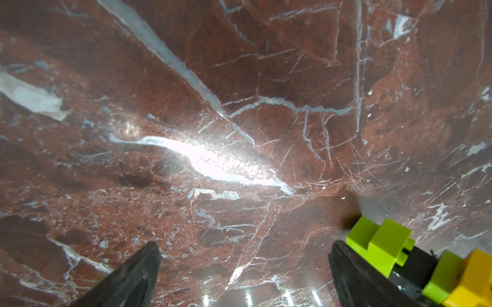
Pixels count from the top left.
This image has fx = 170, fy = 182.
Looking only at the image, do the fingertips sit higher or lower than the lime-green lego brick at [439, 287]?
higher
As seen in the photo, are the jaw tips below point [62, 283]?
no
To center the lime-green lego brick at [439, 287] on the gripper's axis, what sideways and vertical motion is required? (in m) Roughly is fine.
0.14 m to the right and 0.05 m down
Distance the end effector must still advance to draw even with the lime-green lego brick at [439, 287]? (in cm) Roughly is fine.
1 cm
